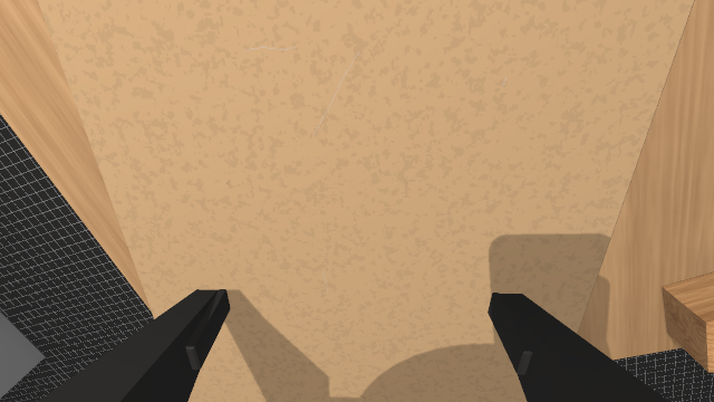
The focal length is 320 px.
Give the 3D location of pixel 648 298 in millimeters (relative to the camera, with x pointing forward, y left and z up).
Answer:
(204, -183, -61)

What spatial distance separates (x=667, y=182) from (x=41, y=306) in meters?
1.841

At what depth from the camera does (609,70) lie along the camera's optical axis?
0.070 m

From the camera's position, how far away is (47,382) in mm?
1475

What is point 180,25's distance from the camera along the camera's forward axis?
0.070 m

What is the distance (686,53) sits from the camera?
0.147 m

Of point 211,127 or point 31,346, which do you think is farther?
point 31,346

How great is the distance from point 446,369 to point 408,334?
0.067ft

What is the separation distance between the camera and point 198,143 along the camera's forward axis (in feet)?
0.267

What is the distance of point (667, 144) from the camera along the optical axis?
6.46 inches

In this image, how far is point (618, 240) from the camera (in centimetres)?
18.8

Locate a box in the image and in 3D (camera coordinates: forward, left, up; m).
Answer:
[366,173], at (0.083, -0.002, 0.007)

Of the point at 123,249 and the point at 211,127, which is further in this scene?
the point at 123,249

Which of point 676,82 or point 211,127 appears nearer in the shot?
point 211,127

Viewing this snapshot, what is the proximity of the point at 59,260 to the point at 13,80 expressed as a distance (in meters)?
1.389

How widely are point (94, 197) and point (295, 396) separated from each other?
6.64 inches

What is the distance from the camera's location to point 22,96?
0.170m

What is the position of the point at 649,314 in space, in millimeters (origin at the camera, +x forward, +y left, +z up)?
(209, -188, -73)
